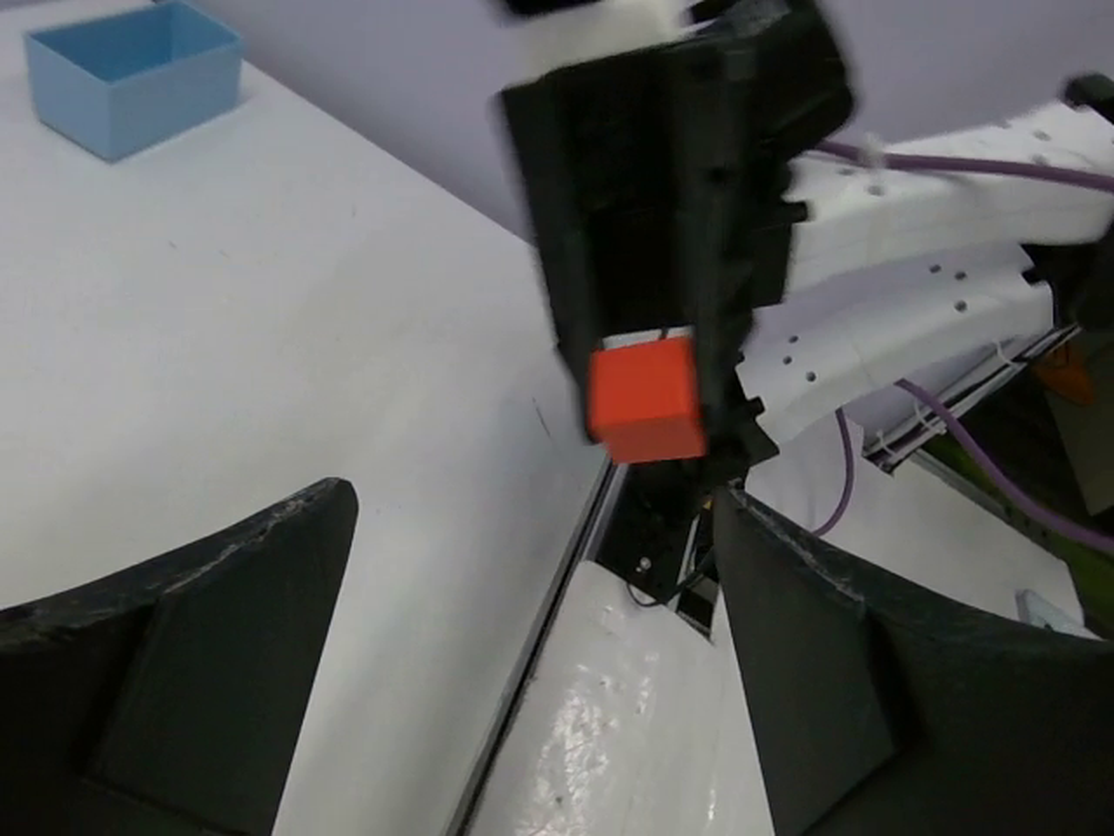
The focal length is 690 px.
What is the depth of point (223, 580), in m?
0.10
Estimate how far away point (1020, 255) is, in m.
0.42
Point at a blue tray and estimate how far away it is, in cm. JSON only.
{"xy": [122, 82], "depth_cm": 54.1}
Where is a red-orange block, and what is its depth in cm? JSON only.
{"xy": [644, 404], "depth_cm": 20.3}
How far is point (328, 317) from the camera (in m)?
0.57
